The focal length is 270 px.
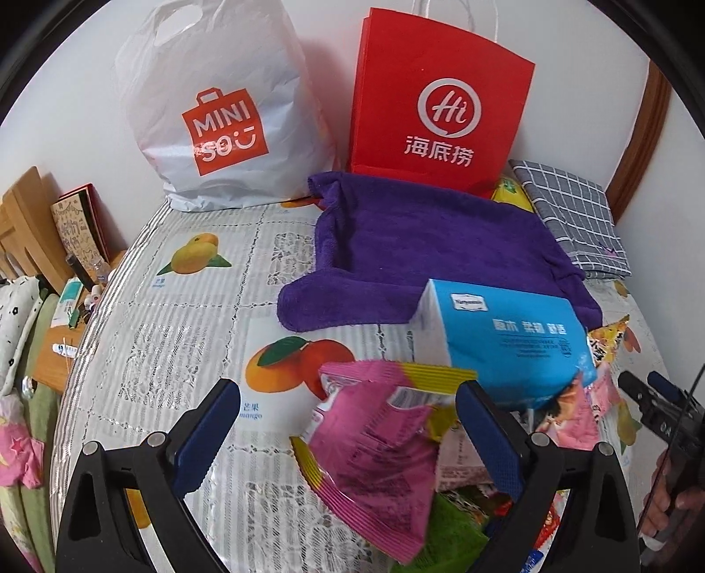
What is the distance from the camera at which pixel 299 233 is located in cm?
29.0

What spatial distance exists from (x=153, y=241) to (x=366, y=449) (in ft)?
1.083

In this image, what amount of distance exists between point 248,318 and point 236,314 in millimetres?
13

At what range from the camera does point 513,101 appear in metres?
0.227

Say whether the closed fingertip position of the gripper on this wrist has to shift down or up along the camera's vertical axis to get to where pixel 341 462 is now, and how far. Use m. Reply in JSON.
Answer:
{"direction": "down", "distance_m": 0.039}

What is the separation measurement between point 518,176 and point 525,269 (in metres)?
0.204

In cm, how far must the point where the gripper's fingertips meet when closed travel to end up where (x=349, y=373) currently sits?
3.4

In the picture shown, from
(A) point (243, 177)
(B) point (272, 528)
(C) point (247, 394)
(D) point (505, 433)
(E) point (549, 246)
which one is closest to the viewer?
(D) point (505, 433)

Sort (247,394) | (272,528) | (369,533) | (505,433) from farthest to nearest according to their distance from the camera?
(247,394) → (272,528) → (369,533) → (505,433)

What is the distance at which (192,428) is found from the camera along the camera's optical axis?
7.1cm

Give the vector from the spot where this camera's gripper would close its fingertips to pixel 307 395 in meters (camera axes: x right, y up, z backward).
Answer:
(-0.027, -0.028, -0.051)

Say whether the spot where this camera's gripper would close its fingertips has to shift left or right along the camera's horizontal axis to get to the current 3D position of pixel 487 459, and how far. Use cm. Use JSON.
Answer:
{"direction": "right", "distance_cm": 4.9}

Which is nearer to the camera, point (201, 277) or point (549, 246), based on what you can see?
point (201, 277)

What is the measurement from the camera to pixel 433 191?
0.339m

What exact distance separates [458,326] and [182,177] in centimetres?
34.1

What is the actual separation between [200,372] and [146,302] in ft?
0.349

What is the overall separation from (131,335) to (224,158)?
21.5 cm

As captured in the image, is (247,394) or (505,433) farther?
(247,394)

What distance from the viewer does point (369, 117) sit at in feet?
0.885

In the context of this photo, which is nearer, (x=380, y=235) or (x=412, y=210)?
(x=380, y=235)

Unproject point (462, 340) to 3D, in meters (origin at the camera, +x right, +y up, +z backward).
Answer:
(0.071, -0.021, -0.155)

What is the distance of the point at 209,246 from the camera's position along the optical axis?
270mm

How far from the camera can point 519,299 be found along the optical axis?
0.181m

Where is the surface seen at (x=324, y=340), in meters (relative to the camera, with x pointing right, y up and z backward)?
(-0.017, -0.027, -0.212)

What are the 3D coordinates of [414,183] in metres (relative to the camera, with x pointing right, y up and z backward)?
(0.093, 0.168, -0.336)

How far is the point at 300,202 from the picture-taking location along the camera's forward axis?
1.113 ft

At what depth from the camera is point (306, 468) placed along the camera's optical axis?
142 millimetres
